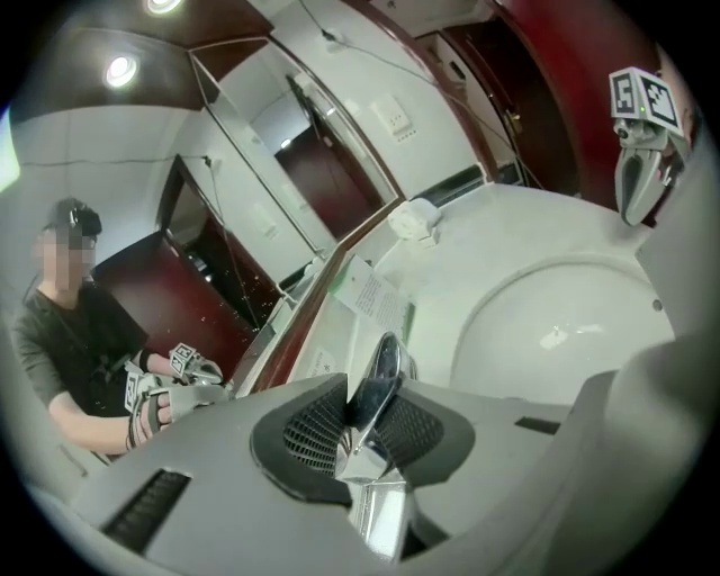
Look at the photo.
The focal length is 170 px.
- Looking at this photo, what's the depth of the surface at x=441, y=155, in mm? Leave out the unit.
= 532
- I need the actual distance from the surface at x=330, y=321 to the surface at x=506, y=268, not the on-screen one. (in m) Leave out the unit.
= 0.323
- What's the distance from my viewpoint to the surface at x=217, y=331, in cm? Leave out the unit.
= 111.3
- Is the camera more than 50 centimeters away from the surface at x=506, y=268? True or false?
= False.
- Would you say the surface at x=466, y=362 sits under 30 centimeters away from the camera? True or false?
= True.
